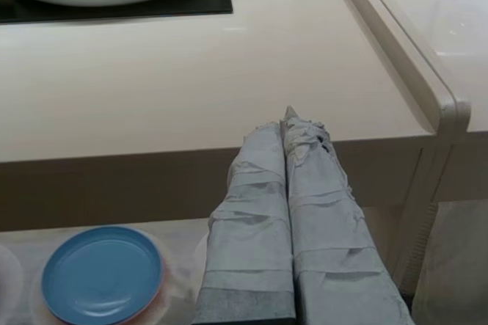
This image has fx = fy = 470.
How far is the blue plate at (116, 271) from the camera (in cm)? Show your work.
Real size ≈ 19.0 cm
Opposite edges: (44, 297), (160, 256)
Size in pixels = √((160 − 44)² + (297 − 256)²) = 123 px
Distance = focal length × real size / size in pixels = 470 × 19.0 / 123 = 72.6 cm
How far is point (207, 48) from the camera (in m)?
0.54
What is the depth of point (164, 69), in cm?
50.6
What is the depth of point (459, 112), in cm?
41.6
